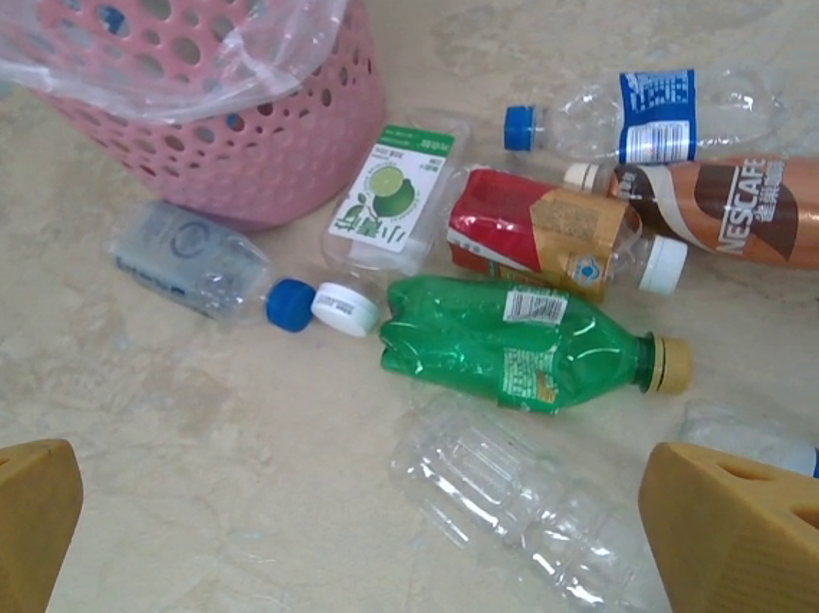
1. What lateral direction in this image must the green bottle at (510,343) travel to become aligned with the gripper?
left
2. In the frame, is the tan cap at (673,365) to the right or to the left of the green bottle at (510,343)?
right
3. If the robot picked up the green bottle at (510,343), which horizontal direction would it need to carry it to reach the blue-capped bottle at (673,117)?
right
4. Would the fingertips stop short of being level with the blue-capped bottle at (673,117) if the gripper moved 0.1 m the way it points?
yes
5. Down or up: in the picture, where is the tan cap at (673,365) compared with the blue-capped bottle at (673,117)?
down
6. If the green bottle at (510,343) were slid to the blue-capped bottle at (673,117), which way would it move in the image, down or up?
up
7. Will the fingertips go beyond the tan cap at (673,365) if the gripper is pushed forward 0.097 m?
no
